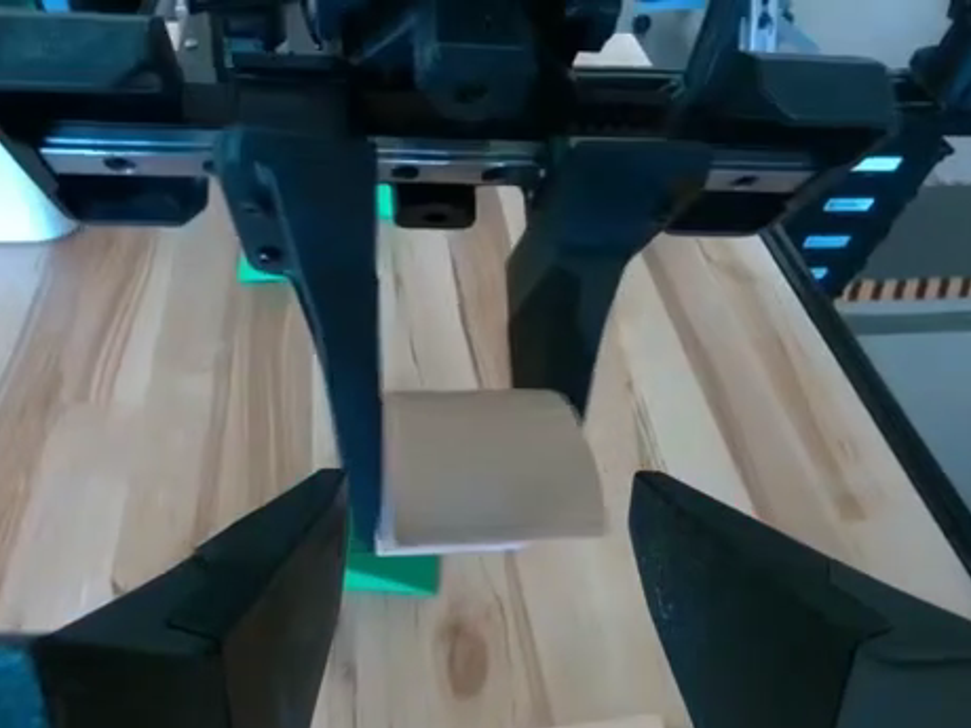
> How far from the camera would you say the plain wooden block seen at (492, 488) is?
around 0.120 metres
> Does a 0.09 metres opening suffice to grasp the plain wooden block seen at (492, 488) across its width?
yes
